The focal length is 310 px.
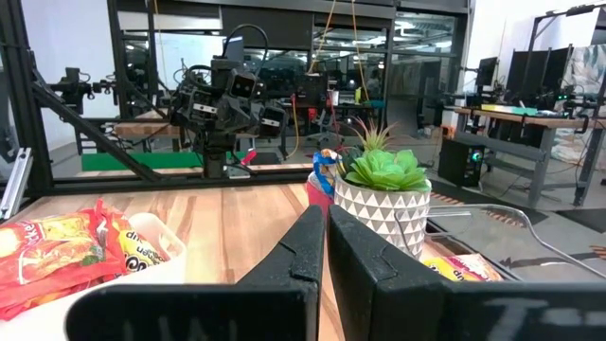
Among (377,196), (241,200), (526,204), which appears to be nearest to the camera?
(377,196)

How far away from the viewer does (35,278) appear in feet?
0.764

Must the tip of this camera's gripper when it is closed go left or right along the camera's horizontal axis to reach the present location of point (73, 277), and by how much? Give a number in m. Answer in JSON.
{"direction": "left", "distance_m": 0.195}

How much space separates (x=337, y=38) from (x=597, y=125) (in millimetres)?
3028

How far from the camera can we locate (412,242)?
1.299 ft

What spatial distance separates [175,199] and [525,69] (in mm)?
4465

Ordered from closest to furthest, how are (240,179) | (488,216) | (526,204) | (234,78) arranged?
(234,78), (240,179), (488,216), (526,204)

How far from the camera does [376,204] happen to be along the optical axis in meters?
0.378

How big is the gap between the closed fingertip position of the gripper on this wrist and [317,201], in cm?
45.6

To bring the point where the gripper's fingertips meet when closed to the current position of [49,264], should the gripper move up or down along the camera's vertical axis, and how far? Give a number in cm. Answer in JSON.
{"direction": "down", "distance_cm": 5.7}

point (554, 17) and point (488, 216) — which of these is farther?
point (554, 17)

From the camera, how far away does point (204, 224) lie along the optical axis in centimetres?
54.5

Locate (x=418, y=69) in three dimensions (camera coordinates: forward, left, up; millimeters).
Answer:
(4994, -1924, 1622)

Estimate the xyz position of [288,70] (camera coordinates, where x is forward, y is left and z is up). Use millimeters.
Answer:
(4179, 170, 1339)

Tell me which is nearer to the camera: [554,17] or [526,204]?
[526,204]

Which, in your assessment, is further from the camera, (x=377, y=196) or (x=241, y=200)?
(x=241, y=200)

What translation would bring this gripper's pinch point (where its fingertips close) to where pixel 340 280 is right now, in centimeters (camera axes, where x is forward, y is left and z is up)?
(-2.2, -0.1, -1.3)

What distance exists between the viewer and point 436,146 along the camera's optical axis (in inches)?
204.43

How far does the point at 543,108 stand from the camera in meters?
3.181

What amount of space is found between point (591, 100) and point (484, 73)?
1.362 meters

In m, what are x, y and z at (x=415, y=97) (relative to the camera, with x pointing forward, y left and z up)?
(5.123, -1.907, 1.203)

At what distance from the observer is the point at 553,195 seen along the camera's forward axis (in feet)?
11.038

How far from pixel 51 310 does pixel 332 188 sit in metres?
0.368

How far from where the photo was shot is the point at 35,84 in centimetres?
61.0

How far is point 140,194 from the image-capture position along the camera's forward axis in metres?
0.677

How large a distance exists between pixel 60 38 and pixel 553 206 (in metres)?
5.548

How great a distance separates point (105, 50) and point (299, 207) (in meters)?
4.010
